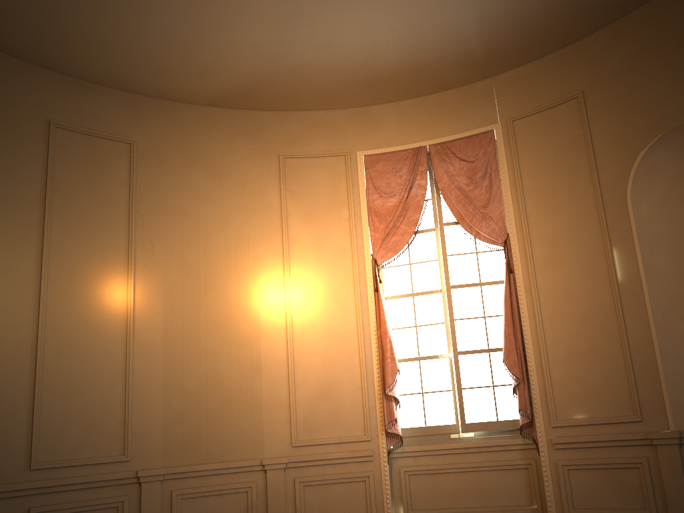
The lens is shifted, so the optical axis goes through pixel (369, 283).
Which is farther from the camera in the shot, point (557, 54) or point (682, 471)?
point (557, 54)

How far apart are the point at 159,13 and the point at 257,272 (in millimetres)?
2273

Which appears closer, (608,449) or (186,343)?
(608,449)

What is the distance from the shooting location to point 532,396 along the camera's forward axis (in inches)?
198

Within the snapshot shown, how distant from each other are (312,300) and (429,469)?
73.5 inches

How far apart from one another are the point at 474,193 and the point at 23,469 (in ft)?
14.2

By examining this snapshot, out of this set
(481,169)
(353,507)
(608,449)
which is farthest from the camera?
(481,169)

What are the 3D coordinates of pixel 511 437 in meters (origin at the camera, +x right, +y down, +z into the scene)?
(1.25, 1.35, 5.20)

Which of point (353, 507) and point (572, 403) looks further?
point (353, 507)

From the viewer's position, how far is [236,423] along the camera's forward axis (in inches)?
203

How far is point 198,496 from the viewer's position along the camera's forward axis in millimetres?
4918

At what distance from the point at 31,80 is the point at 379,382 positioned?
12.9 feet

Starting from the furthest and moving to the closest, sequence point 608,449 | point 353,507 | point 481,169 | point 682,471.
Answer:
1. point 481,169
2. point 353,507
3. point 608,449
4. point 682,471

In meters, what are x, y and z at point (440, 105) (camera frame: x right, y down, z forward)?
(0.70, -1.77, 5.86)

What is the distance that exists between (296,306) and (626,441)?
9.84 ft

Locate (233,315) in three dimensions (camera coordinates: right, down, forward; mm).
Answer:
(-1236, 289, 5387)

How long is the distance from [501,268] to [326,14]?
268cm

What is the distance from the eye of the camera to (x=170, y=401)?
500cm

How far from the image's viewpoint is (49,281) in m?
4.69

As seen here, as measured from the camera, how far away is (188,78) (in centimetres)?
535

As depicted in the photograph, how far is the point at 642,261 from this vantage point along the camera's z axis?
4.64 m

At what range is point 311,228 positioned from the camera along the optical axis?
5741 mm

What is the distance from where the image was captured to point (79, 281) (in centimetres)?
484
